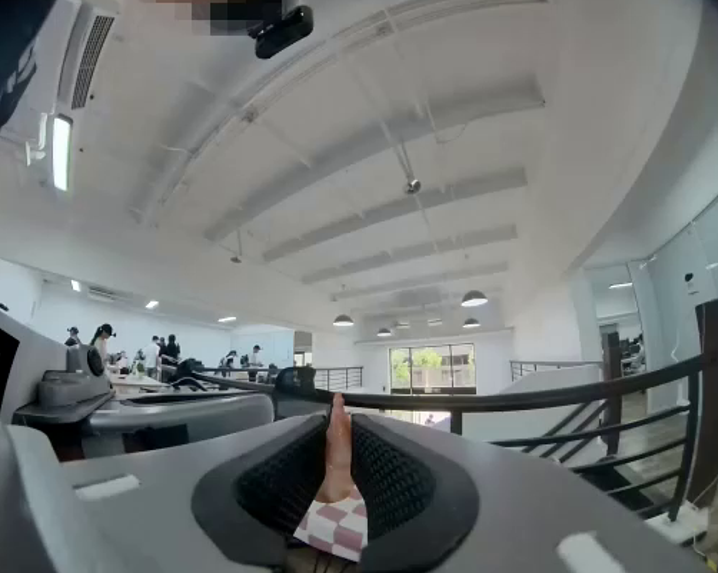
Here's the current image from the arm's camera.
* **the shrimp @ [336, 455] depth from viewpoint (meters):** 0.09
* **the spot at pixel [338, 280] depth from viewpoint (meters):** 5.74
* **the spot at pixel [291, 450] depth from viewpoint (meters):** 0.07
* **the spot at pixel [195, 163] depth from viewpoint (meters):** 1.90
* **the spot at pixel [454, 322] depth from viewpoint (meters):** 5.86
